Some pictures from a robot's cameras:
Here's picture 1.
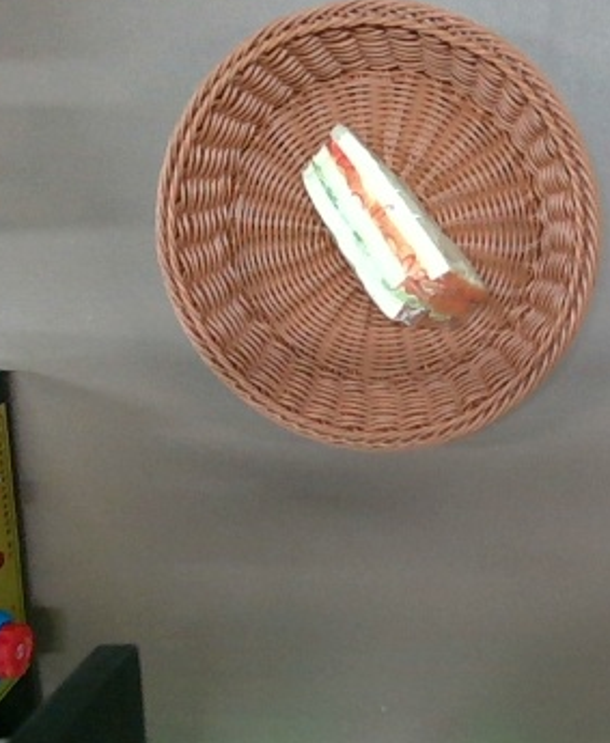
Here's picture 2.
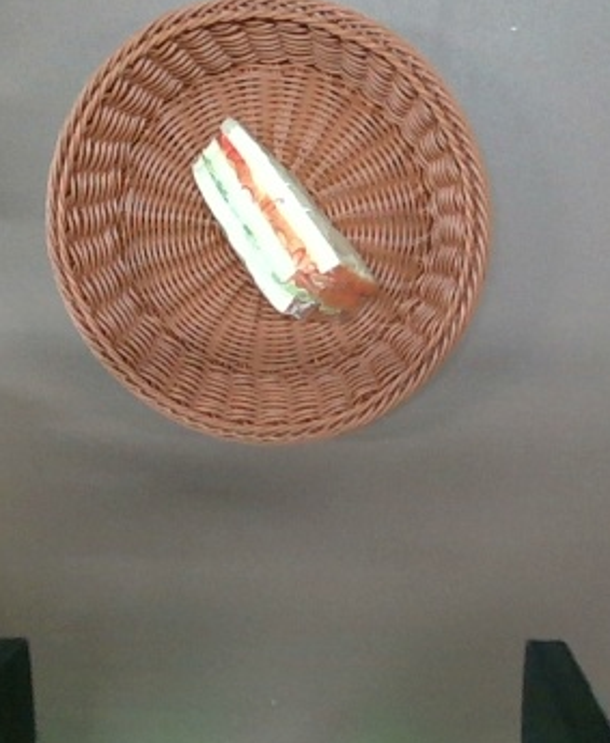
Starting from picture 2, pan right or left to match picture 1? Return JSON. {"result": "left"}
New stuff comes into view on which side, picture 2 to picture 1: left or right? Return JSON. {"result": "left"}
